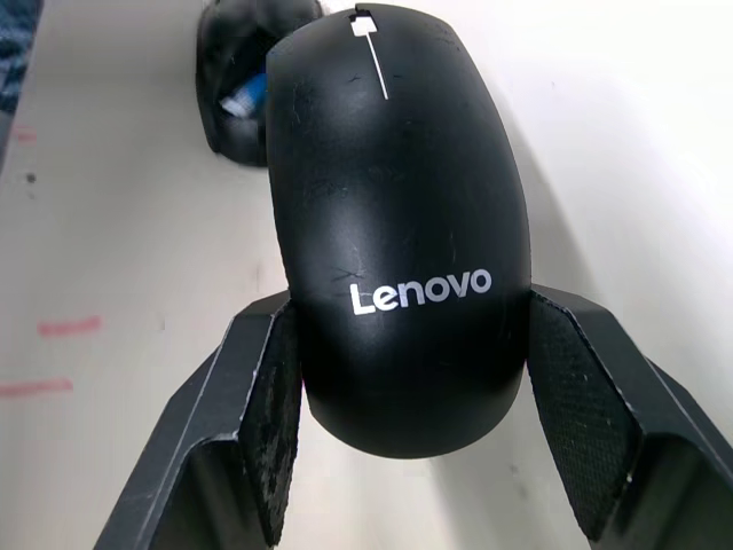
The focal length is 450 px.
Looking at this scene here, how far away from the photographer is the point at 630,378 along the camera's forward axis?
0.060m

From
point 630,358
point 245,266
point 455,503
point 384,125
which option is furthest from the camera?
point 245,266

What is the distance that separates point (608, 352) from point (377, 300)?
3.7 cm

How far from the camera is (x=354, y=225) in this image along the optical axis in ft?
0.268

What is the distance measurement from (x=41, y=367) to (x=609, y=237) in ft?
0.693

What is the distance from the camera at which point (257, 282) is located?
16.3cm

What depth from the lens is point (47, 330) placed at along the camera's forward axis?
0.509 feet

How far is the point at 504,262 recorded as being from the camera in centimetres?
8.5

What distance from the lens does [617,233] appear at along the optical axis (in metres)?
0.174

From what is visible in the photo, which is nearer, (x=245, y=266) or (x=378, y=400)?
(x=378, y=400)

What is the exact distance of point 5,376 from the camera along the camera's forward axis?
0.486ft

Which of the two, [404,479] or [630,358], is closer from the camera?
[630,358]

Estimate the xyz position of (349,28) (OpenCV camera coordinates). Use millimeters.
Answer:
(-4, -55, 101)

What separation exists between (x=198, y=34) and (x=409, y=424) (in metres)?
0.195

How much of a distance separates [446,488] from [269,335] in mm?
89

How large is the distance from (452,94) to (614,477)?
0.076 meters

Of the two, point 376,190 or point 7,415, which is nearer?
point 376,190

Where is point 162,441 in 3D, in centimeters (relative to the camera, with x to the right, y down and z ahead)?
(-2.6, 2.2, 5.6)

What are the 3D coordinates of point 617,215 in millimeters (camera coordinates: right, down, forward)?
(100, -22, 177)

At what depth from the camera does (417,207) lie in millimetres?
82

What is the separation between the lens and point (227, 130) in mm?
179

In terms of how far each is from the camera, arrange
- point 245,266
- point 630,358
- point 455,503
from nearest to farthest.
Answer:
point 630,358, point 455,503, point 245,266

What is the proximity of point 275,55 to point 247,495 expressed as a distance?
97mm
